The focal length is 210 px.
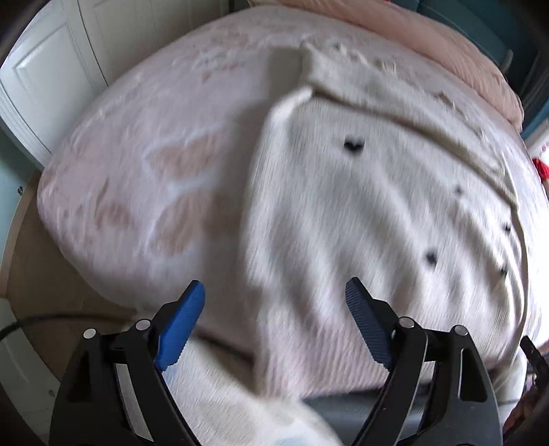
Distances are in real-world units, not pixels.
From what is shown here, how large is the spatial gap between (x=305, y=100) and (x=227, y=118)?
90mm

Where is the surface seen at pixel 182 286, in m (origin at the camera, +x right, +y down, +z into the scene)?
(-0.064, 0.044, 0.135)

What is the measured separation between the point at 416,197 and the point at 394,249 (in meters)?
0.07

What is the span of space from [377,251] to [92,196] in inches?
10.41

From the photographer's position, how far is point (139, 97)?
204mm

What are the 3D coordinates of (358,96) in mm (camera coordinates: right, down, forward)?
(111, -168, 224)

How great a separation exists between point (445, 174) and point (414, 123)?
8.9 centimetres

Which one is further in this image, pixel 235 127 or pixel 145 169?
pixel 235 127

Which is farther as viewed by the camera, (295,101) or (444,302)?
(295,101)

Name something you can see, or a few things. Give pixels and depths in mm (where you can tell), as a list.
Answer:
- pink duvet (463, 55)
- pale pink floral sheet (144, 178): 159 mm

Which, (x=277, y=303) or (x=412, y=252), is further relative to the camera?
(x=412, y=252)

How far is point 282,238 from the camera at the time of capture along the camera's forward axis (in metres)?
0.15

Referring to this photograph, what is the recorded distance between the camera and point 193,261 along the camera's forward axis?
0.14 meters

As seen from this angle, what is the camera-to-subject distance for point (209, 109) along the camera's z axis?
0.652 ft

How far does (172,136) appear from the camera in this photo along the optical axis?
0.18 meters

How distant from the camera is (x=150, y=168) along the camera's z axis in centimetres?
16.3

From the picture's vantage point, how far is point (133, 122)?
0.603 ft

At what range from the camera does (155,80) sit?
221mm
